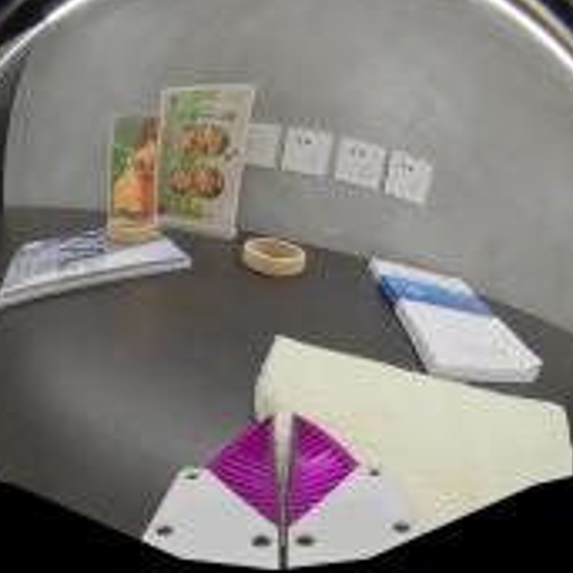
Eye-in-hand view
The direct distance between the surface at (x=149, y=269) and the surface at (x=263, y=286) works out to 16.4 cm.
The front-to-back separation from the surface at (x=507, y=350) back to the surface at (x=427, y=182) is 19.3 cm.
Seen from the camera, of the surface at (x=61, y=346) and the surface at (x=172, y=443) the further one is the surface at (x=61, y=346).
Going straight from the surface at (x=507, y=350) to the surface at (x=427, y=182) covers 35.2 cm.
Taking depth into account, the surface at (x=306, y=474) and the surface at (x=172, y=443) are 11.5 cm apart.
